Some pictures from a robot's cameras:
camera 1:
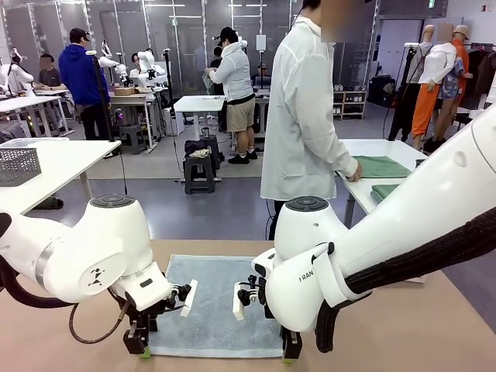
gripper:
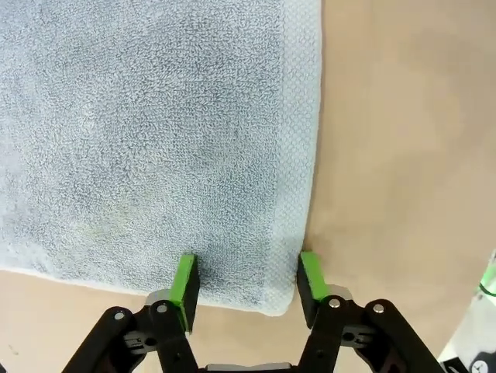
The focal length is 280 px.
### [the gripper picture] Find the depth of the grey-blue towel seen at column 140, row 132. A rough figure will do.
13 centimetres

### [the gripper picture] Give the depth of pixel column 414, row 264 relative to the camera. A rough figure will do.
15 centimetres

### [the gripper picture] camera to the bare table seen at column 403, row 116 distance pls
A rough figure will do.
12 centimetres

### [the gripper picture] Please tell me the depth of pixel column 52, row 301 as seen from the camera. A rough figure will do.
17 centimetres

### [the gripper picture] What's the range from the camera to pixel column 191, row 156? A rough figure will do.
13 centimetres

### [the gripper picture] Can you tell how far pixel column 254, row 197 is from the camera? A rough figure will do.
14 centimetres

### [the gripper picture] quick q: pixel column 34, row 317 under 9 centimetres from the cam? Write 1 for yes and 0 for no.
0

